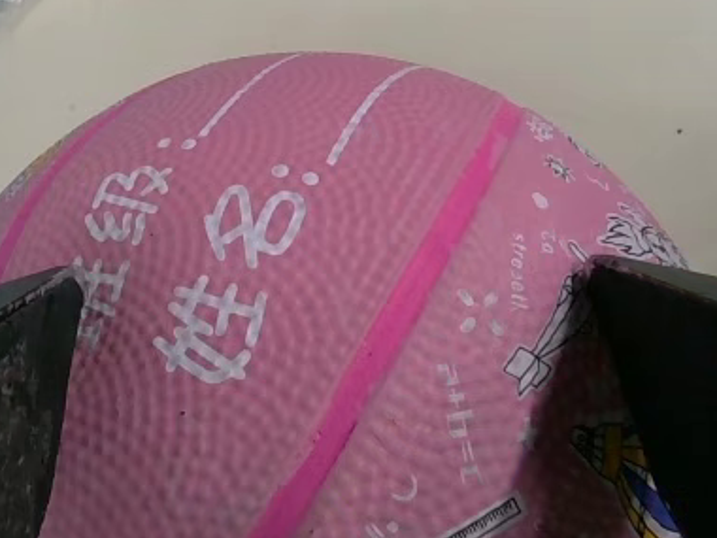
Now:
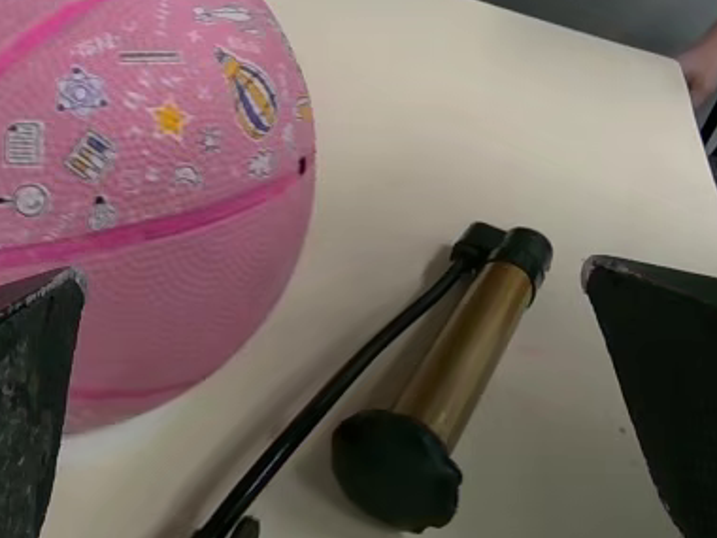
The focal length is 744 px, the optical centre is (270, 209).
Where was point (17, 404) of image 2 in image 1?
on the gripper
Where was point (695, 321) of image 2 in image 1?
on the gripper
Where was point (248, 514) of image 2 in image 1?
out of view
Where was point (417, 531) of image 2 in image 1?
out of view
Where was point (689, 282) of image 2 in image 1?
on the gripper
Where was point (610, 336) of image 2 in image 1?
on the gripper
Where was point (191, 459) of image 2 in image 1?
out of view
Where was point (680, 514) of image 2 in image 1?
on the gripper
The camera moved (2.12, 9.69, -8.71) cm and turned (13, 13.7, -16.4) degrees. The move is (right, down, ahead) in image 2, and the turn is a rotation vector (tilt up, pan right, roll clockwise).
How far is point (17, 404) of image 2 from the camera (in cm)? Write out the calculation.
In image 1: it moves with the camera, so can't triangulate
Depth by eye ~ 7.7 cm
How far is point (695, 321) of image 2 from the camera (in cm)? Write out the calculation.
In image 1: it moves with the camera, so can't triangulate
Depth by eye ~ 7.8 cm
